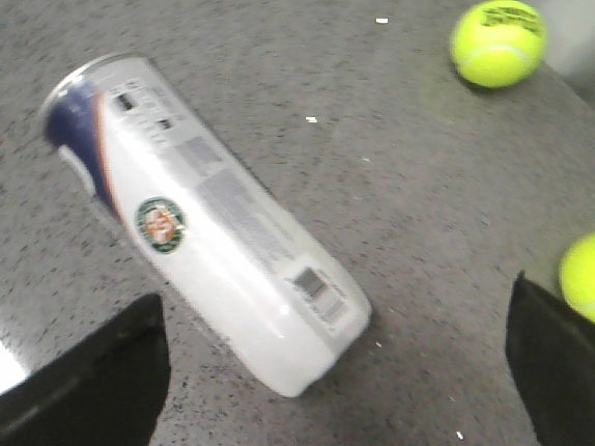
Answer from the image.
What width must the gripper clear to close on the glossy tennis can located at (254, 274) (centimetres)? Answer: 7.1
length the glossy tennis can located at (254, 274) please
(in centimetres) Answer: 20.2
